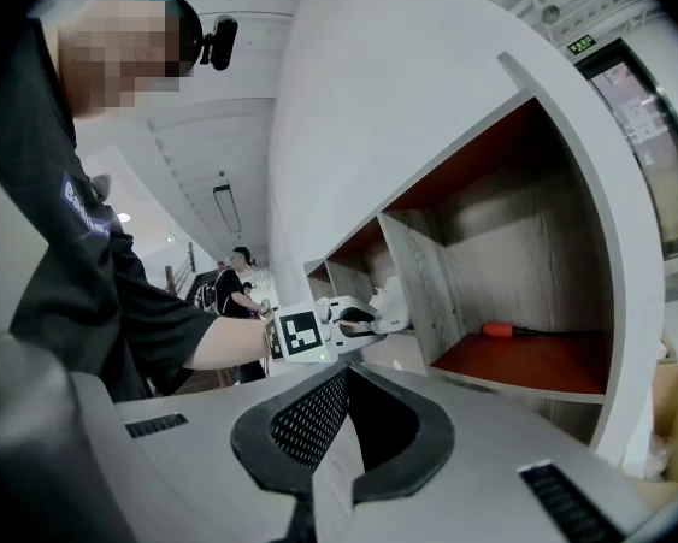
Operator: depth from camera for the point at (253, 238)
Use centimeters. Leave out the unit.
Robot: 375.7
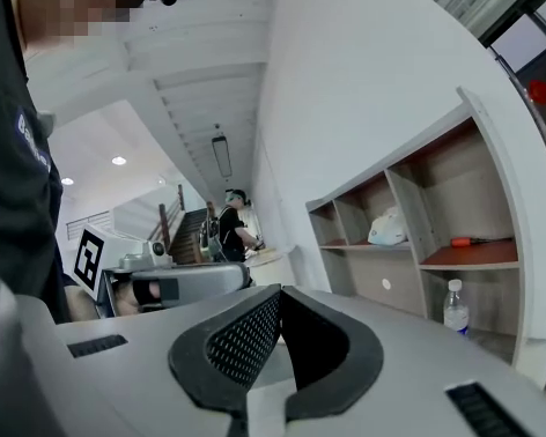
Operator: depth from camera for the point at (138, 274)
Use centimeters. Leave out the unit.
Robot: 13.1
